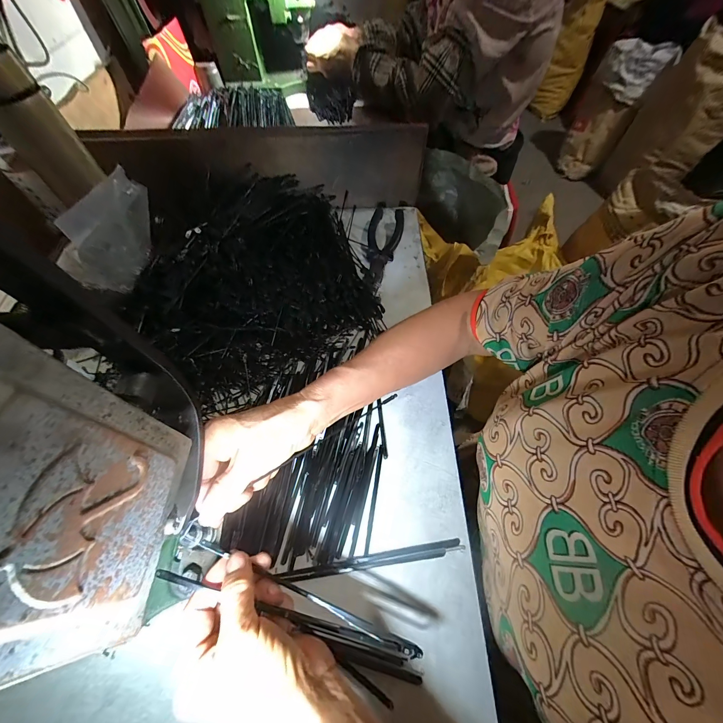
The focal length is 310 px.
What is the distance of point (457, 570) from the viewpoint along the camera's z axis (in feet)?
0.89

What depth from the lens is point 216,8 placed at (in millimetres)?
650

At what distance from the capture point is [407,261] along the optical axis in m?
0.47

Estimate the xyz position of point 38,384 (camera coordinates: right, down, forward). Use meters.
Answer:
(-0.103, 0.007, 0.099)

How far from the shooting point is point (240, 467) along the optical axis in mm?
234

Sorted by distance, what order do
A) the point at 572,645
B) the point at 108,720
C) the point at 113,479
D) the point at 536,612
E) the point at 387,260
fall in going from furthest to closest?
the point at 387,260, the point at 108,720, the point at 536,612, the point at 572,645, the point at 113,479

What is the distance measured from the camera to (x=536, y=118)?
209.1cm

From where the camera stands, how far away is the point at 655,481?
0.15 m

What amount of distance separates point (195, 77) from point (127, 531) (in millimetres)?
999

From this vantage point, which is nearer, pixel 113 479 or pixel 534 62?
pixel 113 479

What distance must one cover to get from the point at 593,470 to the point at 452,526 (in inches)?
5.81

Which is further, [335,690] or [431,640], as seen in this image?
[431,640]

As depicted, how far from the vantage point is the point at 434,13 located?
723 millimetres

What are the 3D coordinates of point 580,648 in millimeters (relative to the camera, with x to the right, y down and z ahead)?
(121, 158, 170)

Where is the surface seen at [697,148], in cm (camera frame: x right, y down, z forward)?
(141.6, -89.8, 130.4)

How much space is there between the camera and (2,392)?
8.6 centimetres

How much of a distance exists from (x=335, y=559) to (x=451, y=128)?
2.939ft

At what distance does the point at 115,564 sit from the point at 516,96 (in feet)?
3.26

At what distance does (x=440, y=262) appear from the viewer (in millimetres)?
605

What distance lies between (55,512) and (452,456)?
298 millimetres

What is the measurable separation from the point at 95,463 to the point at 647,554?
0.810 feet

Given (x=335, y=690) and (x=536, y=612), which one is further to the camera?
(x=536, y=612)

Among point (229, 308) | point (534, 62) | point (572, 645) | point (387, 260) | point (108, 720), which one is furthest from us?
point (534, 62)
